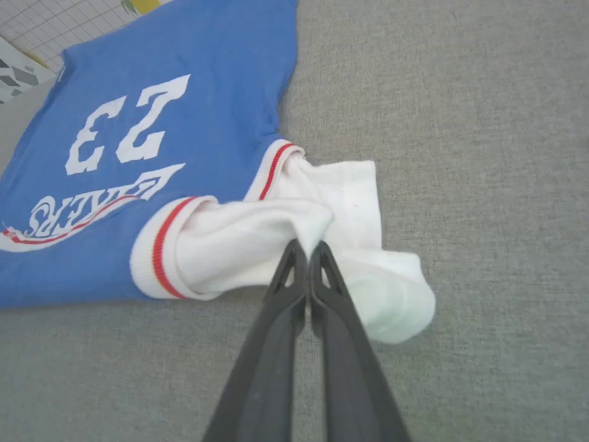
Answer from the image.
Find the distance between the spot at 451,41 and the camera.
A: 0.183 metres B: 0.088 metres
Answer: A
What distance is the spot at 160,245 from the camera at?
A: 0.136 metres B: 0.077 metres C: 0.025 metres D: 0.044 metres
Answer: A
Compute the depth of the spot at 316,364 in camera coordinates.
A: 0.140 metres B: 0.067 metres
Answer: A
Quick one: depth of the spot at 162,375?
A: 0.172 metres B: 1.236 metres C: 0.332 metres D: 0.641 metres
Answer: A
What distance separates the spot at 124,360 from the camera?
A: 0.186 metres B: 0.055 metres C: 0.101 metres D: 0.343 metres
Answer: A
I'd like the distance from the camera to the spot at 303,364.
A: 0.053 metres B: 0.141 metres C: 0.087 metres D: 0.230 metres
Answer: B
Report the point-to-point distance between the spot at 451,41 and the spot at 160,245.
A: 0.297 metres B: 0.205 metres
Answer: B
